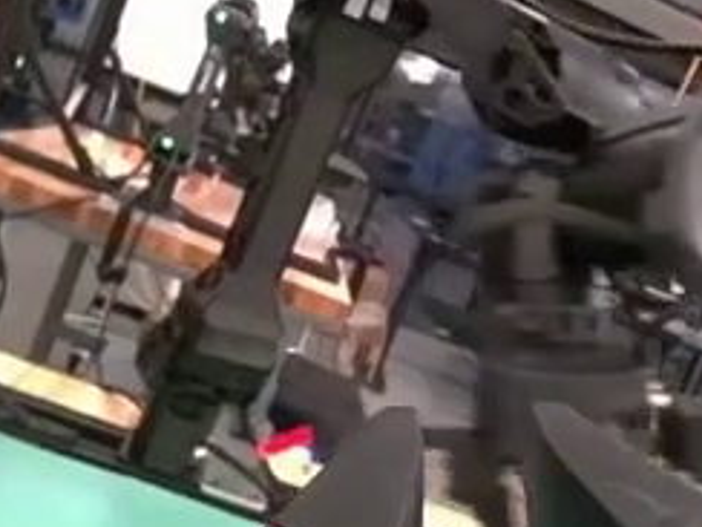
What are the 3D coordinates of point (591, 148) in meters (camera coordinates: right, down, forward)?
(0.107, -0.051, 0.409)

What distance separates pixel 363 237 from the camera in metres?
5.046

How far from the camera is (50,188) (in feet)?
5.569

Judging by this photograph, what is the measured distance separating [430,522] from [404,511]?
2.526ft

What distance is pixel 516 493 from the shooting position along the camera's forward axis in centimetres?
39.7

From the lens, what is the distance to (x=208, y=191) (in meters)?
2.083

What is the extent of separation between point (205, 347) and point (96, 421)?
0.470ft

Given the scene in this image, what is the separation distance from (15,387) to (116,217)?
972 mm

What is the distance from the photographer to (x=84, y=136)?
2.068 metres

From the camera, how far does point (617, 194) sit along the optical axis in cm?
38.7

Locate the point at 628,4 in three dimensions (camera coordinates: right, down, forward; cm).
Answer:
(144.8, -134.5, 479.7)

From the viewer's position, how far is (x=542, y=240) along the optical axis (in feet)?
1.361

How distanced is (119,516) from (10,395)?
5.88 inches

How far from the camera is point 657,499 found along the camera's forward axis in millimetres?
76

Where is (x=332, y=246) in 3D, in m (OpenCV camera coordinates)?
(-0.039, -0.038, 2.138)

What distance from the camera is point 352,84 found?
65.5cm
